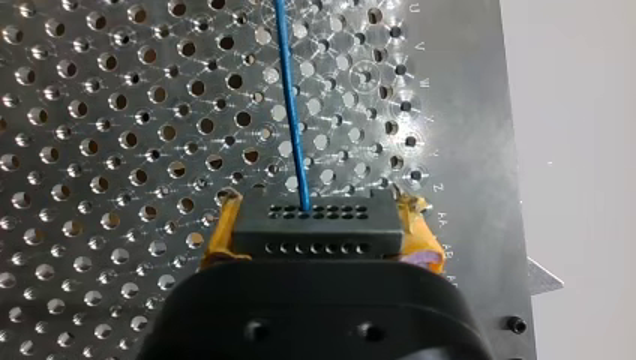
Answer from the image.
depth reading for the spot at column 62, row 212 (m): 0.237
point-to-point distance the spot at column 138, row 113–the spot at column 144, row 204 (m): 0.048
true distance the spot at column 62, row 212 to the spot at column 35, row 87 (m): 0.064
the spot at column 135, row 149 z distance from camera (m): 0.236
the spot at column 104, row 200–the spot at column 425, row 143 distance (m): 0.177
